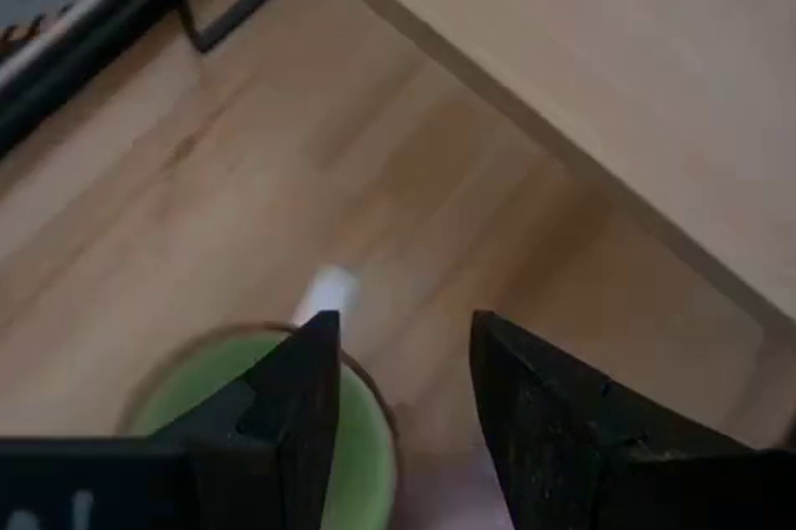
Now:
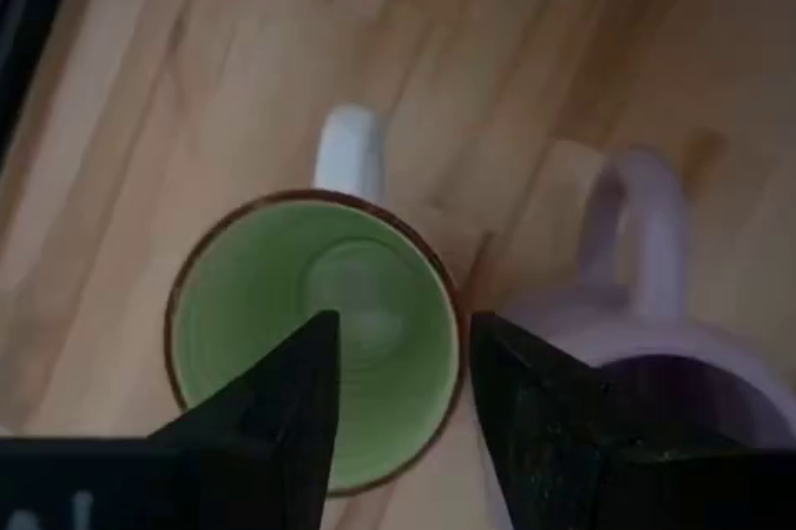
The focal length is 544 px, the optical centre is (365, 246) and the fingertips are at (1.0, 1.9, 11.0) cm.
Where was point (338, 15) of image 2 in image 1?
[327, 184]
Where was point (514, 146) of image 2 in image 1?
[445, 329]
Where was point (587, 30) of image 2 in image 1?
[519, 258]
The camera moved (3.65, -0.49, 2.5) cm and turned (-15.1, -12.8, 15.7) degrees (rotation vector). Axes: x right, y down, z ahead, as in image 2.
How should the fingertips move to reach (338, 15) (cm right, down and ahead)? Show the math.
Match in image 1: (327, 184)
Lens distortion: small
With the camera's turn undone = (327, 184) rotated by (15.1, 12.8, -15.7) degrees = (413, 28)
Parallax in x = 413 - 338 = 75 px
Pixels from centre = 413 - 365 = 48 px
Depth = (focal length * move right - pixels from centre * move ahead) / parallax = (544 * 3.65 - 48 * 2.5) / 75 = (1985.6 - 120) / 75 = 1865.6 / 75 = 24.9 cm
Right of the camera = (x - centre x) * depth / focal length = (338 - 365) * 24.9 / 544 = -1.2 cm
Down from the camera = (y - centre y) * depth / focal length = (15 - 246) * 24.9 / 544 = -10.6 cm
From the fingertips = (right, down, depth) - fingertips = (-1.2, -10.6, 24.9) - (1.0, 1.9, 11.0) = (-2.2, -12.5, 13.9) cm
Between the fingers? no
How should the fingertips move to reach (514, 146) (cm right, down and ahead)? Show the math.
Match in image 1: (445, 329)
Lens distortion: small
With the camera's turn undone = (445, 329) rotated by (15.1, 12.8, -15.7) degrees = (576, 143)
Parallax in x = 576 - 514 = 62 px
Pixels from centre = 576 - 365 = 211 px
Depth = (focal length * move right - pixels from centre * move ahead) / parallax = (544 * 3.65 - 211 * 2.5) / 62 = (1985.6 - 527.5) / 62 = 1458.1 / 62 = 23.5 cm
Right of the camera = (x - centre x) * depth / focal length = (514 - 365) * 23.5 / 544 = 6.4 cm
Down from the camera = (y - centre y) * depth / focal length = (146 - 246) * 23.5 / 544 = -4.3 cm
From the fingertips = (right, down, depth) - fingertips = (6.4, -4.3, 23.5) - (1.0, 1.9, 11.0) = (5.4, -6.2, 12.5) cm
Between the fingers? no
